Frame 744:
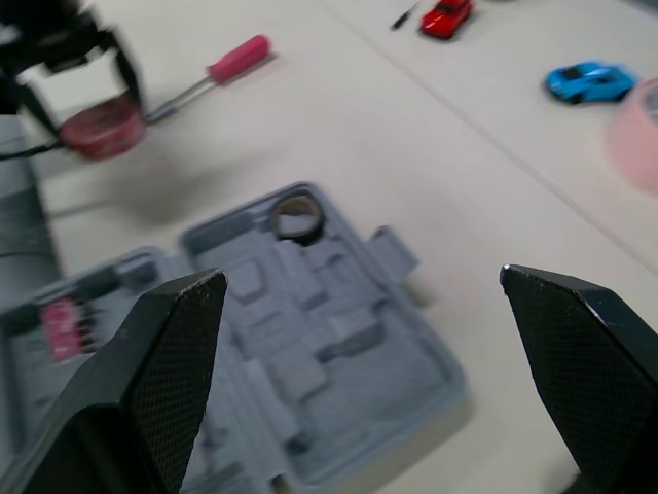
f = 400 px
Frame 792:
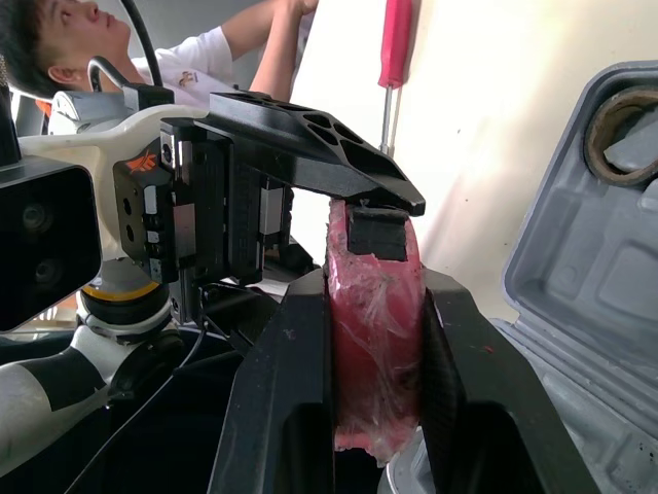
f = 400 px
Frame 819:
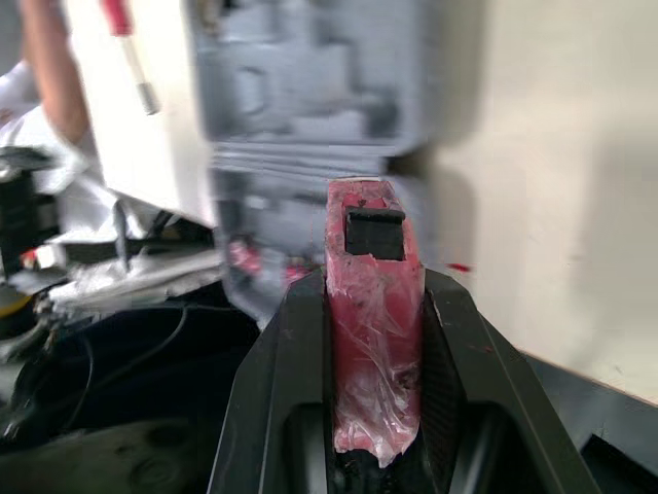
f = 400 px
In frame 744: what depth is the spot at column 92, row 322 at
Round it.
27 centimetres.

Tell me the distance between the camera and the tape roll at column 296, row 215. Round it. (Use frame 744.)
32 centimetres.

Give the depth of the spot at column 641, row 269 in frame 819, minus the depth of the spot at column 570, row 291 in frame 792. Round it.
-7 centimetres.

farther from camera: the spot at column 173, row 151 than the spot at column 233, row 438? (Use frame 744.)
Yes.

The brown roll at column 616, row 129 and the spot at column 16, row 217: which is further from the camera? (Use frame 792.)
The brown roll at column 616, row 129.

